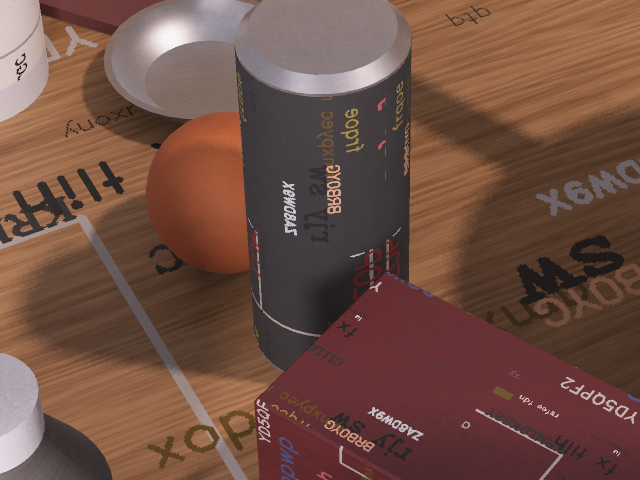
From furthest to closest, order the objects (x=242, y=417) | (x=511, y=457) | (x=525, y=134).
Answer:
1. (x=525, y=134)
2. (x=242, y=417)
3. (x=511, y=457)

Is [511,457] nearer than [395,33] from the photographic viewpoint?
Yes

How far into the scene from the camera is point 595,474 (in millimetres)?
532

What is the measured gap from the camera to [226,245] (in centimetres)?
67.0

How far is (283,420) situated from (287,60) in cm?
10.6

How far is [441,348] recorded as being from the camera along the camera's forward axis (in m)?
0.567

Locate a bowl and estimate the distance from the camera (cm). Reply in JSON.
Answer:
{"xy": [178, 58], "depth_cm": 78.5}

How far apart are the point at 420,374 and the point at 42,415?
0.393 feet

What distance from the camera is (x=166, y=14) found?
2.593ft

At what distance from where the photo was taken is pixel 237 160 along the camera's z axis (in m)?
0.665

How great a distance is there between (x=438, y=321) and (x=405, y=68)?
76mm

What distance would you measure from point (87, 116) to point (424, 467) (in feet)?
0.926

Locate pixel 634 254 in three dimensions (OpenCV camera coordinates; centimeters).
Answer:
(11.3, 0.5, 70.5)

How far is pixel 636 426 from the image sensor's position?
1.786 feet

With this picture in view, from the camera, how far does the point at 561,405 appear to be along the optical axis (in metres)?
0.550

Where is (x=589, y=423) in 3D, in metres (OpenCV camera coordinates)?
(0.075, 0.051, 0.545)

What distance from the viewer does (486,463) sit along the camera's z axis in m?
0.536

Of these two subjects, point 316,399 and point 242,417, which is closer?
point 316,399
